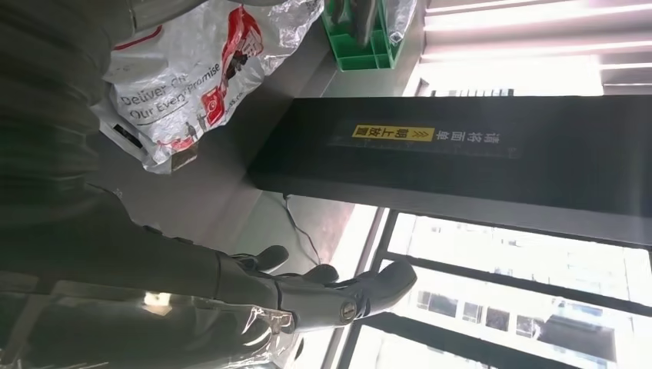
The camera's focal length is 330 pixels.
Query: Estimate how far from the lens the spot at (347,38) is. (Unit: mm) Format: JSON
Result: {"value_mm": 569}
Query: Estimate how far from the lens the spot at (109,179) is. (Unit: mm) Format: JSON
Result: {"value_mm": 253}
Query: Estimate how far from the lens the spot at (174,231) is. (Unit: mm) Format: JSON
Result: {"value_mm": 317}
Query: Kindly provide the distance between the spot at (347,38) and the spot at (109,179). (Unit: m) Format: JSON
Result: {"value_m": 0.454}
